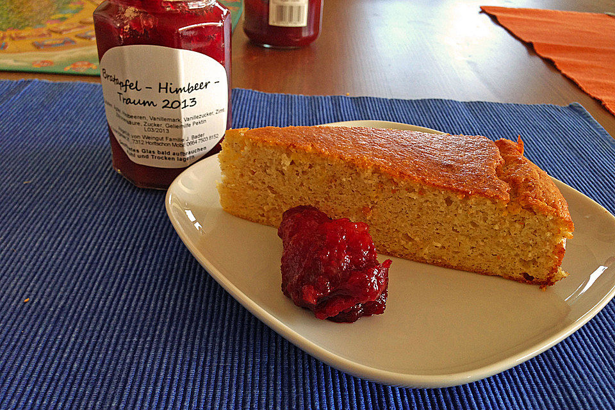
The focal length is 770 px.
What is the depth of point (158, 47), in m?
0.271
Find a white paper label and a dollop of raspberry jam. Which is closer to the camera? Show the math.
White paper label: at (164, 102), depth ≈ 28.3 cm
Dollop of raspberry jam: at (331, 266), depth ≈ 23.6 cm
Depths: 23.6 < 28.3
Answer: dollop of raspberry jam
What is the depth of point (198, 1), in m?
0.275
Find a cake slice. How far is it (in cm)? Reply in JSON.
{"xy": [407, 193], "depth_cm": 26.7}
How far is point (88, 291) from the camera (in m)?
0.253
